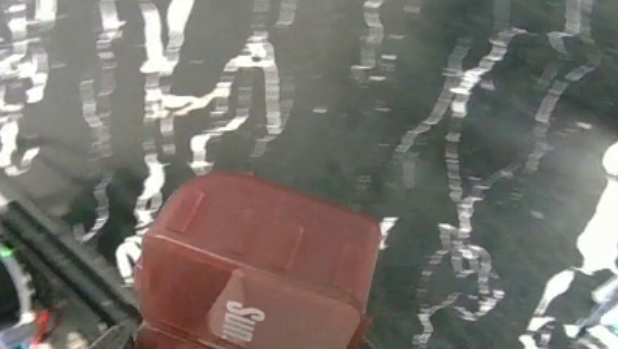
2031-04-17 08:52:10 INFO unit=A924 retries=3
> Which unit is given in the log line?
The unit given in the log line is A924.
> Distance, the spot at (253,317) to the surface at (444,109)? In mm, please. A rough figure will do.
150 millimetres
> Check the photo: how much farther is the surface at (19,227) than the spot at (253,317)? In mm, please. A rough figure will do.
340 millimetres
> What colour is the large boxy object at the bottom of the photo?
The boxy object is dark red.
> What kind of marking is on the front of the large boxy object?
It has pale printed lettering on it.
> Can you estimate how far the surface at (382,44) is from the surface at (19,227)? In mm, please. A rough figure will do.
316 millimetres
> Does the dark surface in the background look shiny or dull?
Shiny
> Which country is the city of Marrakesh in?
Morocco
